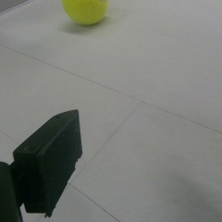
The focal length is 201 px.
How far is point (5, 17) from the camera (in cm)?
36.9
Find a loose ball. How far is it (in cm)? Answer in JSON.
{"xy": [84, 10], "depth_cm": 27.6}
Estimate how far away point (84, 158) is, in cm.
15.2
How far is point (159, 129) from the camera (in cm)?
16.4
